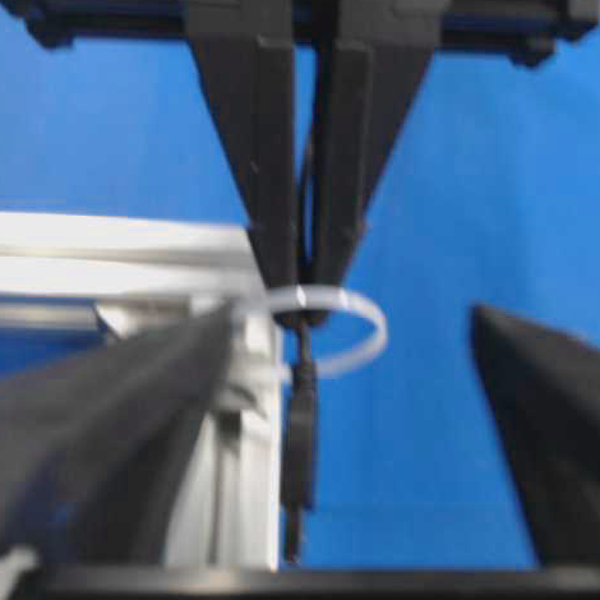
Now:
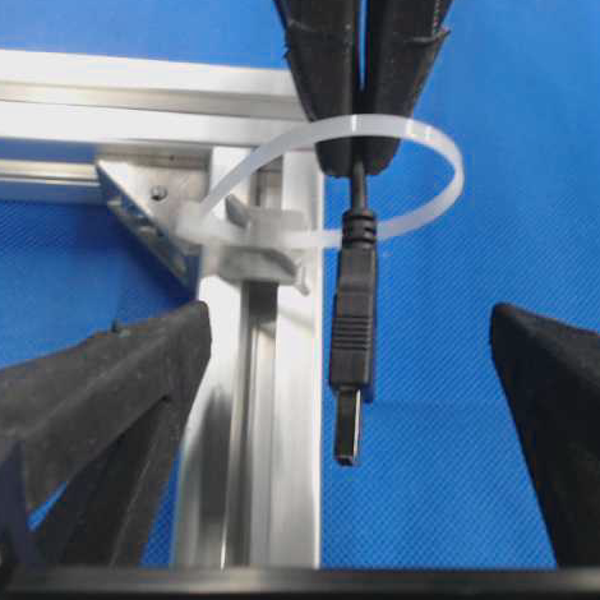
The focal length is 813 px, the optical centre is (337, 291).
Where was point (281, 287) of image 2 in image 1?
[245, 412]
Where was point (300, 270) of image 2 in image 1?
[260, 399]
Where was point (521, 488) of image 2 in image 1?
hidden
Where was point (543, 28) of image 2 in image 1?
[467, 178]
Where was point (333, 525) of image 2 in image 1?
out of view
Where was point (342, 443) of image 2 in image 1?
[290, 546]
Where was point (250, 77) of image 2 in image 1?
[220, 236]
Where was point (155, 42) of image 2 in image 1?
[141, 199]
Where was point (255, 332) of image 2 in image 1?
[225, 450]
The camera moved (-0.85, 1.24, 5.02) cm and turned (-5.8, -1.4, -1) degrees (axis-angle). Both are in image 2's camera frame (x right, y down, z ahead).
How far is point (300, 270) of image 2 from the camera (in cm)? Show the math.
Same point in image 1: (260, 399)
Lens distortion: small
Without the rotation = (260, 399) rotated by (5.8, 1.4, 1) degrees = (279, 315)
Disparity in y = 315 - 270 = 45 px
Pixels from centre = 315 - 291 = 24 px
Depth = (focal length * move down - pixels from centre * move ahead) / disparity = (813 * 1.24 - 24 * 5.02) / 45 = (1008.12 - 120.48) / 45 = 887.64 / 45 = 19.7 cm
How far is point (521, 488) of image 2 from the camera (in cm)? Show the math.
Same point in image 1: hidden, so can't triangulate
Estimated depth ~ 20.6 cm
